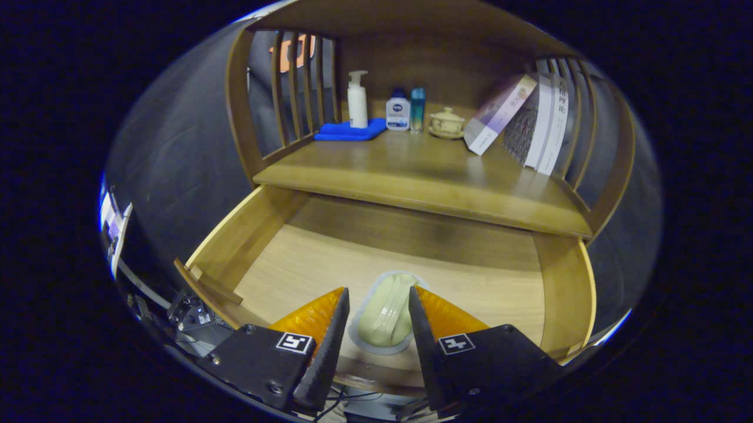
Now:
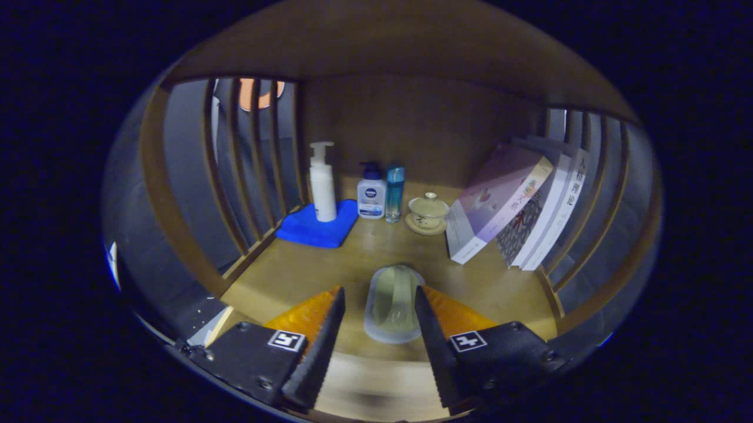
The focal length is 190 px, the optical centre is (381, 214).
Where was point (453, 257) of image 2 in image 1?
[470, 147]
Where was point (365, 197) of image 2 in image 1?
[393, 111]
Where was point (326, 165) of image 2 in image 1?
[361, 87]
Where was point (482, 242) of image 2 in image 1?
[494, 132]
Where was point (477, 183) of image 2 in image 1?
[486, 103]
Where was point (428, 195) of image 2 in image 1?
[446, 109]
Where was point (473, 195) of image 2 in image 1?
[484, 109]
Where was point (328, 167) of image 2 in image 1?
[362, 88]
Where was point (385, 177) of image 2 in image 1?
[409, 96]
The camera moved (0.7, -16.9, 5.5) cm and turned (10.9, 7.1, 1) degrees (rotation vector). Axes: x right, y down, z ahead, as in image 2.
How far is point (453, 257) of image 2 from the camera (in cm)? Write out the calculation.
Same point in image 1: (470, 147)
Lens distortion: too large to triangulate
Estimated depth ≈ 29.5 cm
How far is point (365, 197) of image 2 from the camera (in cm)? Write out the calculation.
Same point in image 1: (393, 111)
Lens distortion: too large to triangulate
Estimated depth ≈ 39.2 cm
